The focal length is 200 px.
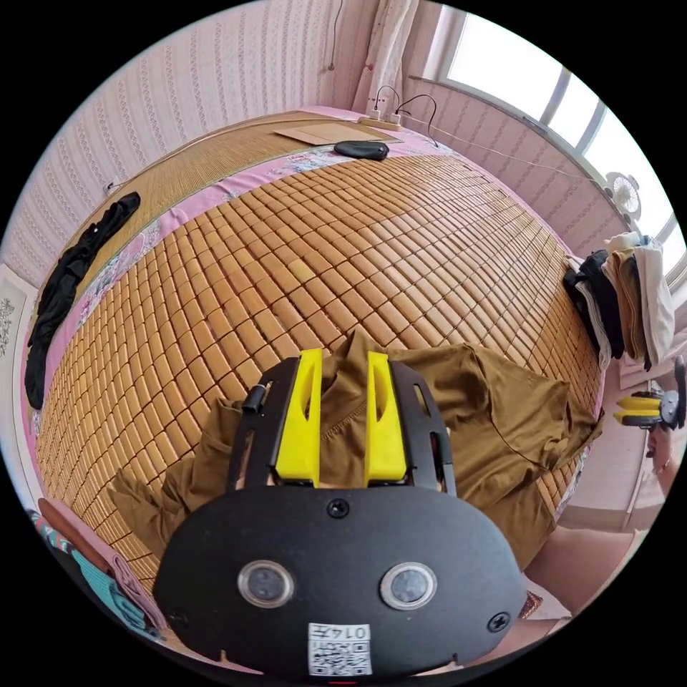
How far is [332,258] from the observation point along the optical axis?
272 mm

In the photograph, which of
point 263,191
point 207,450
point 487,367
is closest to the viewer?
point 207,450

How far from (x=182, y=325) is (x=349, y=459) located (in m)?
0.273

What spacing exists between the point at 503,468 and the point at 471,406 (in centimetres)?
10.9

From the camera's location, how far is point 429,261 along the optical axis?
0.291 metres

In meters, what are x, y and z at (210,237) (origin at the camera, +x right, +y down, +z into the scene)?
(-0.236, -0.198, 0.273)

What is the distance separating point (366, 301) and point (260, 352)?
0.473 feet

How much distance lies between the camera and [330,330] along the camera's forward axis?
238 mm

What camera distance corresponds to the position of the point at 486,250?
1.066 feet

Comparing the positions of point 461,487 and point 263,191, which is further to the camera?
point 263,191

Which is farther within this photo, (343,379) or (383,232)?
(383,232)

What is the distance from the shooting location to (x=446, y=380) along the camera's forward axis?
0.229m

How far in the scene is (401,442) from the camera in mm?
70

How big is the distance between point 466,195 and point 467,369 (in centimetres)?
52.3

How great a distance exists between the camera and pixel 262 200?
1.021 feet

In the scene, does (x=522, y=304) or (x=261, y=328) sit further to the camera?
(x=522, y=304)

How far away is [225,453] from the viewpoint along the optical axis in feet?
0.582

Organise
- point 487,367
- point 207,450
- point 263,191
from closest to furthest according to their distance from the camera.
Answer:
point 207,450
point 487,367
point 263,191

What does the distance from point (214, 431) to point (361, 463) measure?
16.3cm

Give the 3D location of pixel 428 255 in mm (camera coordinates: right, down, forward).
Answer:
(136, -157, 295)

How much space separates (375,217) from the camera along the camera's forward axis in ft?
1.024

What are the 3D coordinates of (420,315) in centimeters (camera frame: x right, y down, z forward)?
(10.0, -4.8, 25.5)

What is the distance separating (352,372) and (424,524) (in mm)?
183
